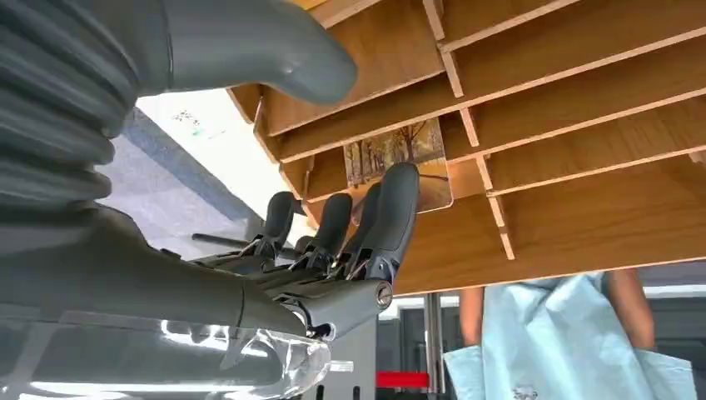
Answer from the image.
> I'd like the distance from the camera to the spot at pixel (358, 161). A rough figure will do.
about 198 mm
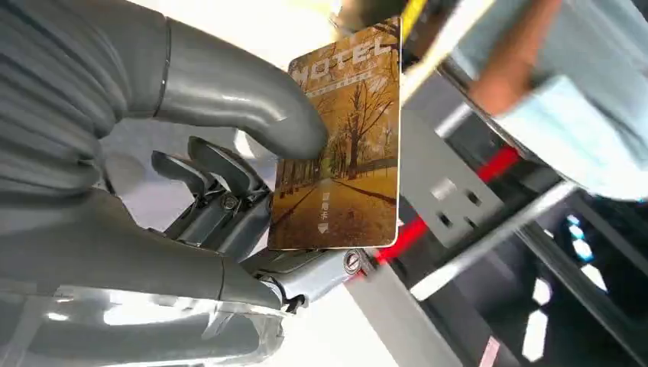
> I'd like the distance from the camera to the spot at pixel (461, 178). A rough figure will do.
about 1005 mm
